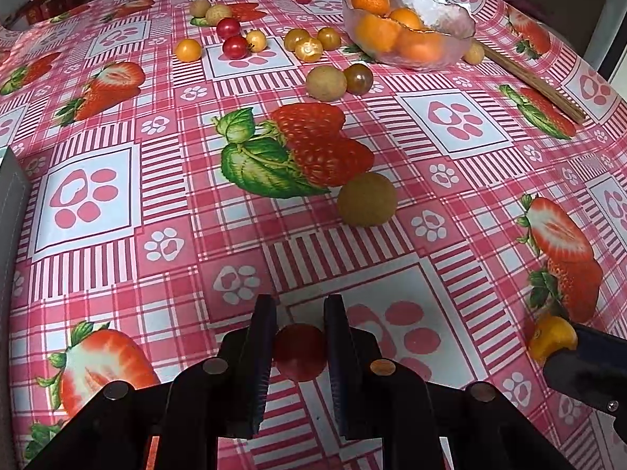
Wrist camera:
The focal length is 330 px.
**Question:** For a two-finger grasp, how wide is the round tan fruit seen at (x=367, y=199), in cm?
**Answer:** 2.9 cm.

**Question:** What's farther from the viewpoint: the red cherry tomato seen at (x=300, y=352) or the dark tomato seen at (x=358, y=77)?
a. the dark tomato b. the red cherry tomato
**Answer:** a

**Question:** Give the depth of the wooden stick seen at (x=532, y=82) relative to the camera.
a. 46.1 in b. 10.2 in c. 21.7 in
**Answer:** b

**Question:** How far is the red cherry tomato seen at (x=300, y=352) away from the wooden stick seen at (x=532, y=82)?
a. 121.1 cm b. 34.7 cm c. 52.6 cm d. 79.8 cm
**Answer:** b

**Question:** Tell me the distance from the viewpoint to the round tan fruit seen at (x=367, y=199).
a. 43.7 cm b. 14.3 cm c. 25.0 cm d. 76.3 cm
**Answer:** b

